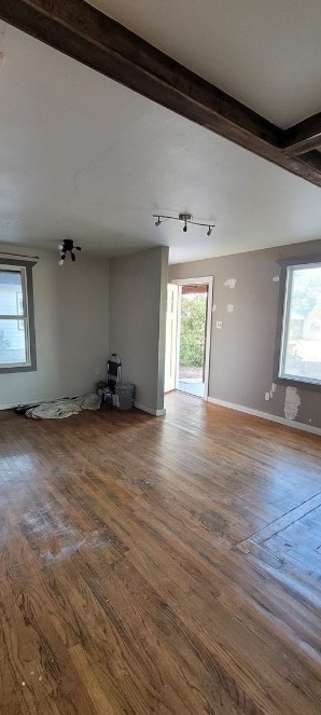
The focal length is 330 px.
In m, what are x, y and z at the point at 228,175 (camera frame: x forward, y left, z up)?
(2.23, -0.44, 1.18)

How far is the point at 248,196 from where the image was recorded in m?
2.62

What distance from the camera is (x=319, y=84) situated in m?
1.46

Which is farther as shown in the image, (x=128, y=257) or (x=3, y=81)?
(x=128, y=257)

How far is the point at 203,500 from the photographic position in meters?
2.57

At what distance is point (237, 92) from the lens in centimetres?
152

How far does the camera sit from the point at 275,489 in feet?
9.21

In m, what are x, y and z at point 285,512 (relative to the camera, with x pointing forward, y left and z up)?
(2.46, -0.95, -1.18)

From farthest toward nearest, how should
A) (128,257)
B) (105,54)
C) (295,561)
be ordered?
1. (128,257)
2. (295,561)
3. (105,54)

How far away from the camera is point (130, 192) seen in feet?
8.61

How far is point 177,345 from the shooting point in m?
6.08

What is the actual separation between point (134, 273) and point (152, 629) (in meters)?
4.45

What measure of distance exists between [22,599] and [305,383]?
3828 mm

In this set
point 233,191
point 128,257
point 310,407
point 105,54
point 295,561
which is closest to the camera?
point 105,54

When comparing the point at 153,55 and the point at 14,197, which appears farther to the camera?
the point at 14,197

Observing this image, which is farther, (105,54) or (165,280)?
(165,280)

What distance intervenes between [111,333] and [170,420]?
2018 millimetres

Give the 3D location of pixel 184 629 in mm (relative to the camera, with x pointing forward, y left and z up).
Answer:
(1458, -111, -1252)

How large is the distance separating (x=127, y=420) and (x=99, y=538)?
2.55 m

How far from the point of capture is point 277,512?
2454 millimetres

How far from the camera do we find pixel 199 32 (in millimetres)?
1213

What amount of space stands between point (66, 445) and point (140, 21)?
11.1 ft

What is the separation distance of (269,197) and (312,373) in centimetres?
248
